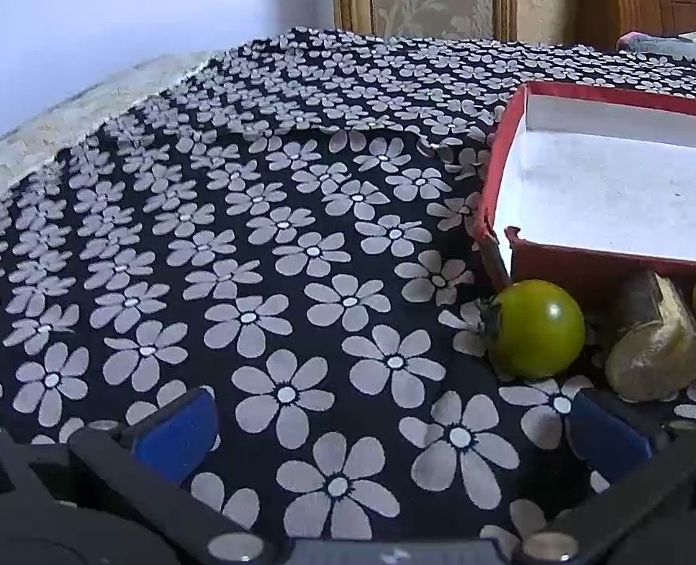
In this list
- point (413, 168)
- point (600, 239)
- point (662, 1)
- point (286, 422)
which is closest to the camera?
point (286, 422)

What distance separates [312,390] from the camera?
170mm

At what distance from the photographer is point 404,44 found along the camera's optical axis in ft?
1.99

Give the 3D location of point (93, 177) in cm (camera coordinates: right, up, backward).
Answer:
(-18.3, 7.3, -34.7)

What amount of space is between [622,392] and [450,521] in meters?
0.07

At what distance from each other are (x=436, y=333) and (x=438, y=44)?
54.1 centimetres

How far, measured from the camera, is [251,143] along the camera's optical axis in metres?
0.37

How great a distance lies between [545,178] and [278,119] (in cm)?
21.8

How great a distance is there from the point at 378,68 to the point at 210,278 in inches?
14.44

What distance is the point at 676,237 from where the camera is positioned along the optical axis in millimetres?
229

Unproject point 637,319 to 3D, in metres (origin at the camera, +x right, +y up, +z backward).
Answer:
(0.090, -0.012, -0.151)

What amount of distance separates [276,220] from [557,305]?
160 millimetres

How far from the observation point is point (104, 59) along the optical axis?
769 mm

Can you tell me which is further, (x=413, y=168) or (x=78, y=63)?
(x=78, y=63)

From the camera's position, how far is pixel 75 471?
0.266 ft

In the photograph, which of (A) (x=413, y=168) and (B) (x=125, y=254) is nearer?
(B) (x=125, y=254)

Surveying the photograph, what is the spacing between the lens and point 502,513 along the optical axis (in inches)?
4.94

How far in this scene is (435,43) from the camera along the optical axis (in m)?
0.62

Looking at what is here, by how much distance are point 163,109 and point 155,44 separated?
43.6cm

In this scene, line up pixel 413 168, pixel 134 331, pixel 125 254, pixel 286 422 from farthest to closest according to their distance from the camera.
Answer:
pixel 413 168 → pixel 125 254 → pixel 134 331 → pixel 286 422

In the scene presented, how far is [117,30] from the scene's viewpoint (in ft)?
2.49

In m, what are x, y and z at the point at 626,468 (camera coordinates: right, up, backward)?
(0.055, -0.038, -0.092)
